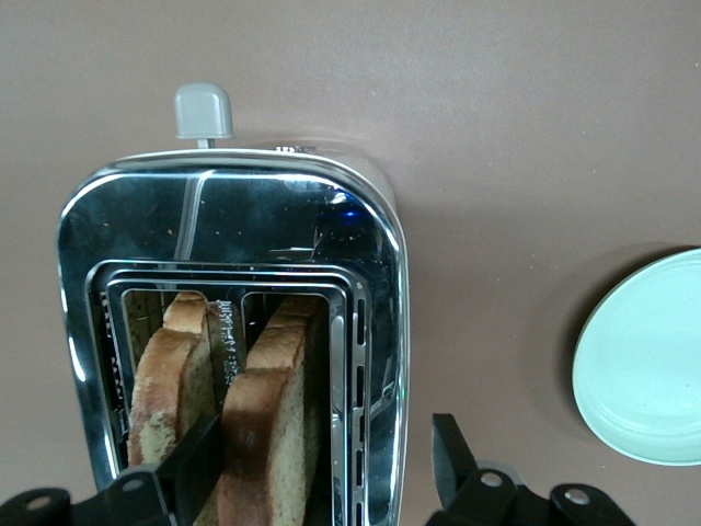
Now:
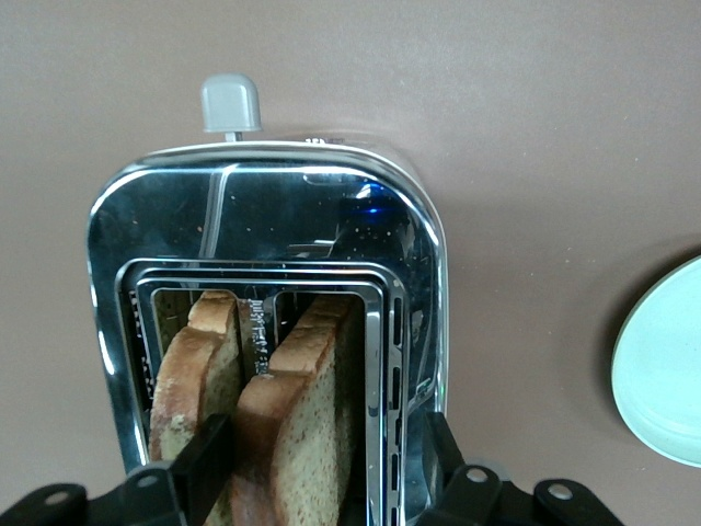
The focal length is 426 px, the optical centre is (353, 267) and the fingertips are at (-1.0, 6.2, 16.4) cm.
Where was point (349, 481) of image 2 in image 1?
[314, 480]
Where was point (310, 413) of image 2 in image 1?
[289, 408]
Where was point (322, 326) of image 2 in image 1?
[293, 324]
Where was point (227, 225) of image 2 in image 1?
[197, 228]
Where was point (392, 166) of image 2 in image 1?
[357, 175]
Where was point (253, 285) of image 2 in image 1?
[222, 286]
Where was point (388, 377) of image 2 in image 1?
[352, 375]
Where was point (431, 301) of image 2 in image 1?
[391, 304]
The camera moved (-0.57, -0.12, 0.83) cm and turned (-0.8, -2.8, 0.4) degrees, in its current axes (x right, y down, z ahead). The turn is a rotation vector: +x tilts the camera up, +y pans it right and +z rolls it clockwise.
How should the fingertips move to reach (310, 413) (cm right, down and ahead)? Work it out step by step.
Match in image 1: (289, 408)
Lens distortion: too large to triangulate
Estimated depth ≈ 15.5 cm
Right of the camera = (x - centre x) * depth / focal length = (310 - 353) * 15.5 / 426 = -1.6 cm
Down from the camera = (y - centre y) * depth / focal length = (413 - 267) * 15.5 / 426 = 5.3 cm
Offset = (right, down, depth) - fingertips = (-1.6, 5.3, 15.5) - (-1.0, 6.2, 16.4) = (-0.6, -0.9, -0.9) cm
If I closed now, would that point be between the fingertips? yes
